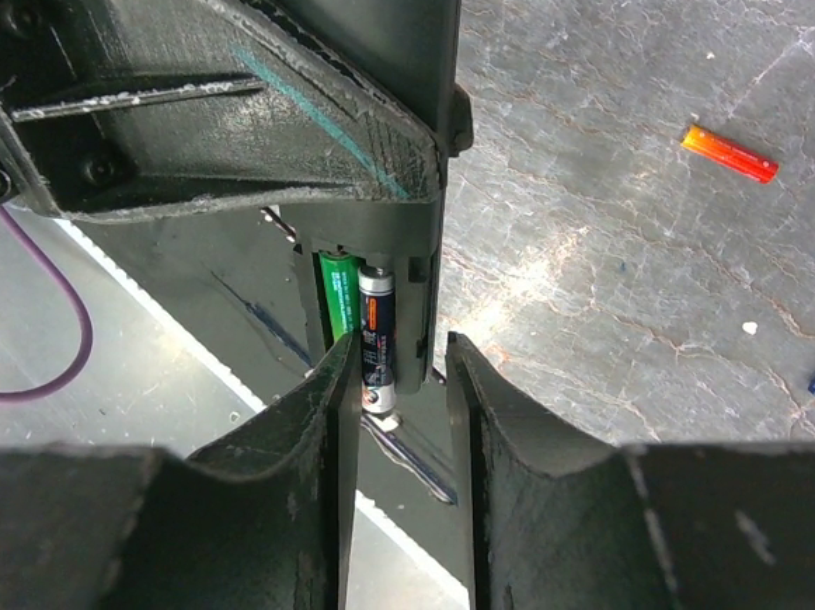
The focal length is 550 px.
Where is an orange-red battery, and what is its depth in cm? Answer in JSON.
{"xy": [699, 139], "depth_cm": 24.7}
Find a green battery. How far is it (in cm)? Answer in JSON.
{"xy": [337, 267], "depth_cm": 13.0}
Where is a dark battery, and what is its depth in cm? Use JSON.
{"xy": [375, 281], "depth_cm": 12.9}
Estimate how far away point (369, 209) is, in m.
0.12
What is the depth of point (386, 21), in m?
0.09
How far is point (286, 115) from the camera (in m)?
0.10
